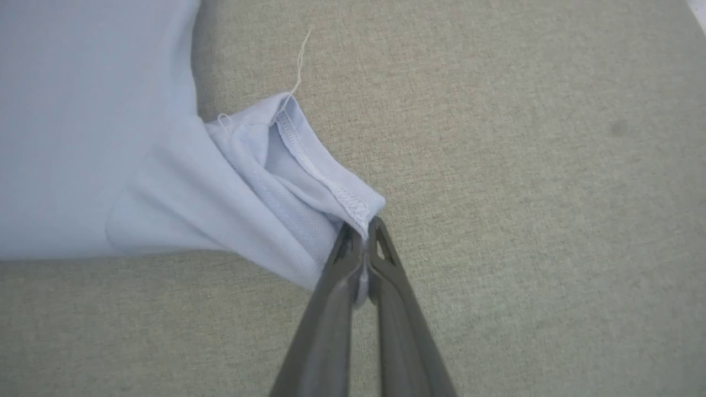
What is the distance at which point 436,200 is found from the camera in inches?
6.11

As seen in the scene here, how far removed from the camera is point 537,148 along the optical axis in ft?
0.521

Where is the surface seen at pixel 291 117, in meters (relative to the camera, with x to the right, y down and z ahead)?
(-0.032, -0.041, 0.140)

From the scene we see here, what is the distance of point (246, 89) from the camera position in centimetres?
16.4

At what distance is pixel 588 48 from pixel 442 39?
0.099m

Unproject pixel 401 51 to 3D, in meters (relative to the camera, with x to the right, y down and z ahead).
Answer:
(0.030, -0.092, 0.168)

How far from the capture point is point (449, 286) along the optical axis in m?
0.147

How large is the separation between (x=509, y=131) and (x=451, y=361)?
5.29 inches

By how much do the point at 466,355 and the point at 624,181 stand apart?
13.7 centimetres

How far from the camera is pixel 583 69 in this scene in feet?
0.553

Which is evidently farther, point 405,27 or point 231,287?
point 405,27

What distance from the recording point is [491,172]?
15.8cm

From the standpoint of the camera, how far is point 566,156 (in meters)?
0.157

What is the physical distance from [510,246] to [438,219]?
42 millimetres

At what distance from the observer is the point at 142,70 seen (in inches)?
6.06

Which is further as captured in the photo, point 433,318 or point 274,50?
point 274,50

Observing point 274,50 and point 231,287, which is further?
point 274,50
